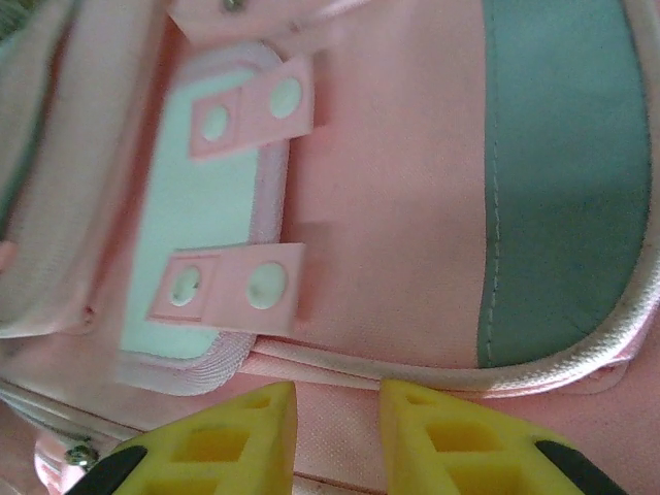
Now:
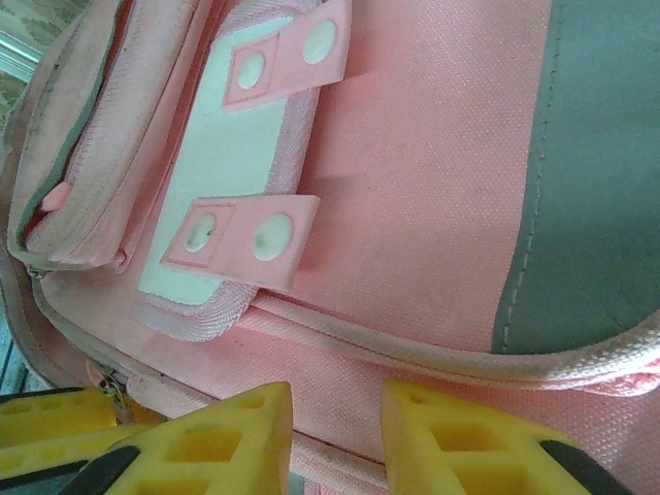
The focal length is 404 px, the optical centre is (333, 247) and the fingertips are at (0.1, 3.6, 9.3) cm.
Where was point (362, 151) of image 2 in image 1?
[335, 197]
